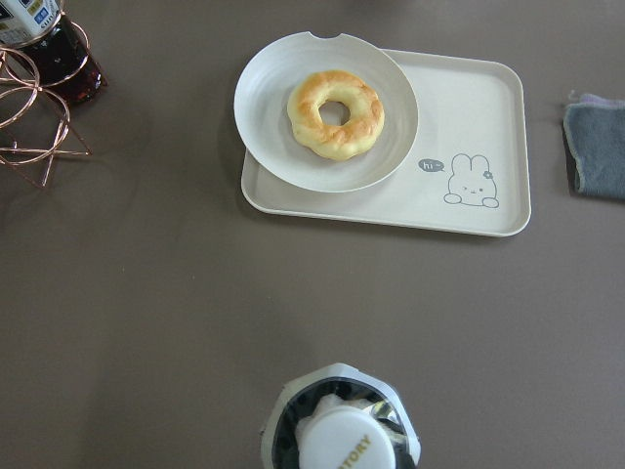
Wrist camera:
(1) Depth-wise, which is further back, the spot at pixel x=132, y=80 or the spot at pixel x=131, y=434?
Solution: spot at pixel x=132, y=80
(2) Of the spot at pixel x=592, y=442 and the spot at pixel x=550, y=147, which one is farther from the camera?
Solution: spot at pixel x=550, y=147
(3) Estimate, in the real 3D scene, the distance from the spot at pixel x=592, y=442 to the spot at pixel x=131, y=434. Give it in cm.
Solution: 42.1
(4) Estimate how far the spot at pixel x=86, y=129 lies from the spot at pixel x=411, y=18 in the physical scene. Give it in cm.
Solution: 41.0
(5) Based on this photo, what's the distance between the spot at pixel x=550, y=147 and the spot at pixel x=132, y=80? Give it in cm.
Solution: 48.4
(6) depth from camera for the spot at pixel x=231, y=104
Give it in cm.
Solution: 51.7
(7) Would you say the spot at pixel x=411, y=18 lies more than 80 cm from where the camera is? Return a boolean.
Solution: False
